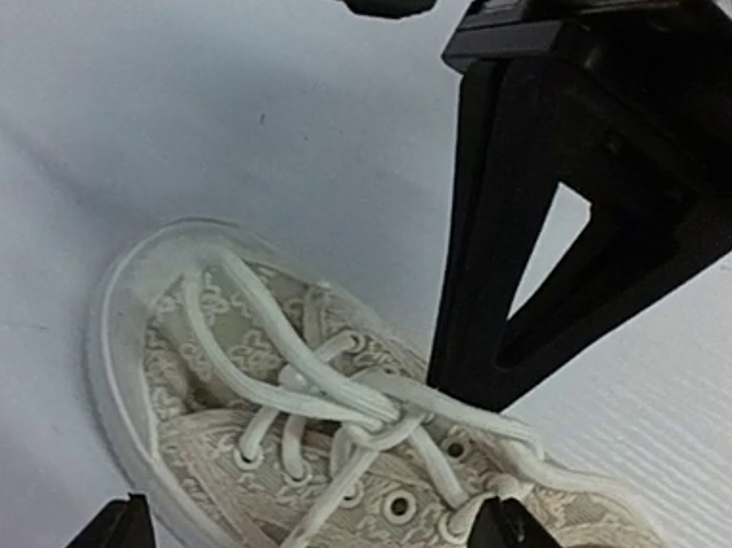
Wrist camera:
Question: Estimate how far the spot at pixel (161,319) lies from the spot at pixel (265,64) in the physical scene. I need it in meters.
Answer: ~0.176m

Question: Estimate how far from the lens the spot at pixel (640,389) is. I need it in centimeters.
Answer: ~25.5cm

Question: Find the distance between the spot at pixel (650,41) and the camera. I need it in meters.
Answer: ~0.109m

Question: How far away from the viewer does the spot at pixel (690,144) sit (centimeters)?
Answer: ~12.1cm

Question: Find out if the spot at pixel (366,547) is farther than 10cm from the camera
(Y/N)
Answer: Y

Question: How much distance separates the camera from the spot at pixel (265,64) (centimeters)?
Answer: ~32.3cm

